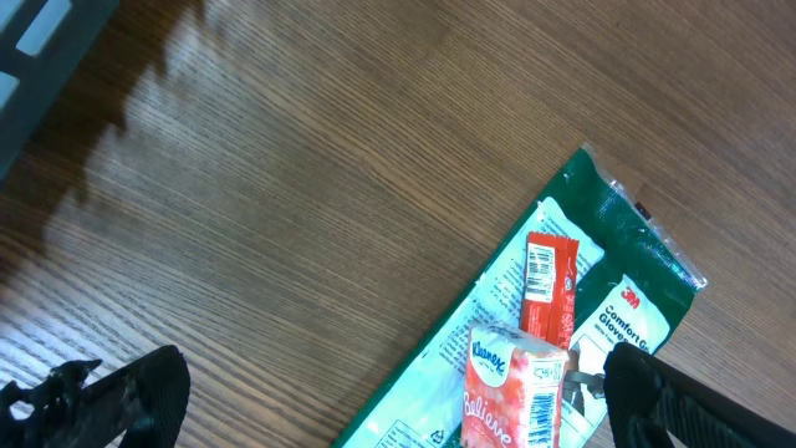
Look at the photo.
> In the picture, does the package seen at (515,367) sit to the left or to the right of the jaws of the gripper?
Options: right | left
right
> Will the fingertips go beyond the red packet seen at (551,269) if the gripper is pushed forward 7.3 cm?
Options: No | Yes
No
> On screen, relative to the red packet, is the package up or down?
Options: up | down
down
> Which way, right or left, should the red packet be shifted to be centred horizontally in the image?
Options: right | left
left
